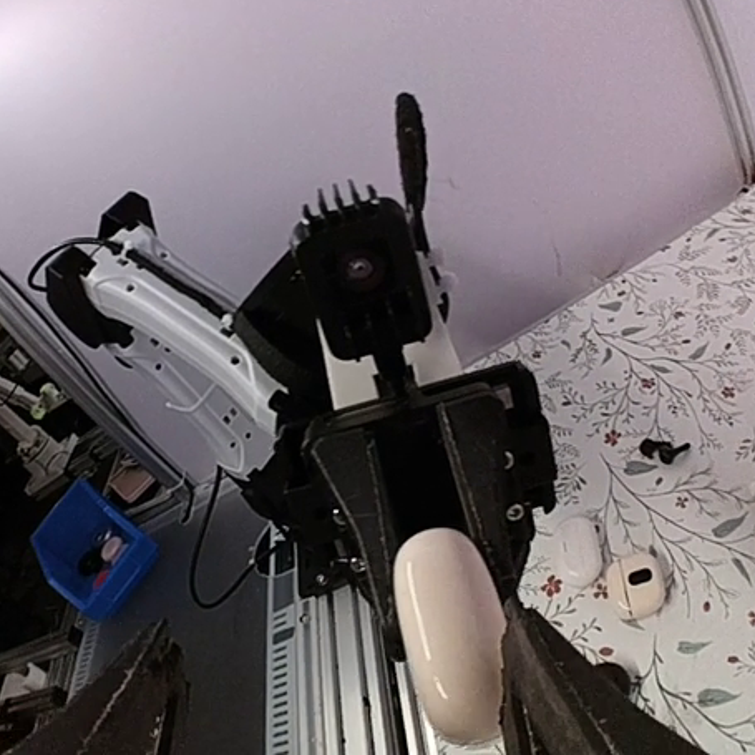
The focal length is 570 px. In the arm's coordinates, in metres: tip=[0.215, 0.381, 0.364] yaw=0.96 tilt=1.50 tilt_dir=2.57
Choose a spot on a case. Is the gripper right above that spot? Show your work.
Case: pixel (448, 631)
Going straight down, the gripper lands at: (415, 697)
Error right in the picture ~ 0.012 m
Error up in the picture ~ 0.009 m
Picture right, in the arm's axes = (cos(yaw), sin(yaw)) = (cos(0.96), sin(0.96)) = (0.574, 0.819)
Picture up, in the arm's axes = (-sin(yaw), cos(yaw)) = (-0.819, 0.574)
Move = error right * picture right + error up * picture up = 0.012 * (0.574, 0.819) + 0.009 * (-0.819, 0.574) = (0.000, 0.015) m
Target = tip + move = (0.215, 0.381) + (0.000, 0.015) = (0.215, 0.396) m
Length of the move = sqrt(0.000**2 + 0.015**2) = 0.015 m
Lined up (within 0.02 m)? 0.015 < 0.02, so yes
